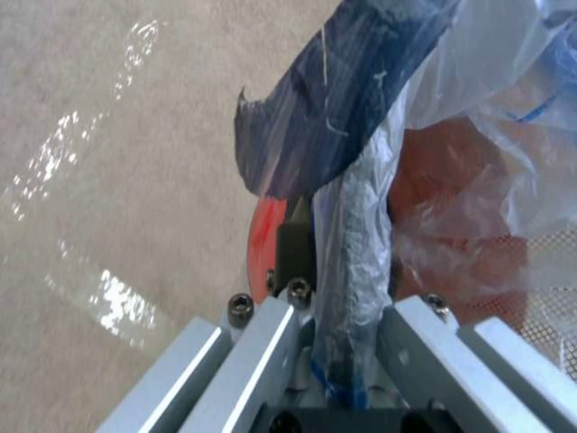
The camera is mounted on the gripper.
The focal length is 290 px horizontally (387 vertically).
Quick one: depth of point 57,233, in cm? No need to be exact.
36 centimeters
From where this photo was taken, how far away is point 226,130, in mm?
482 millimeters
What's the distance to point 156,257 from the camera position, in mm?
400 millimeters
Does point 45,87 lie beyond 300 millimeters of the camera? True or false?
true
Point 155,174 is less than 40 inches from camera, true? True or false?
true
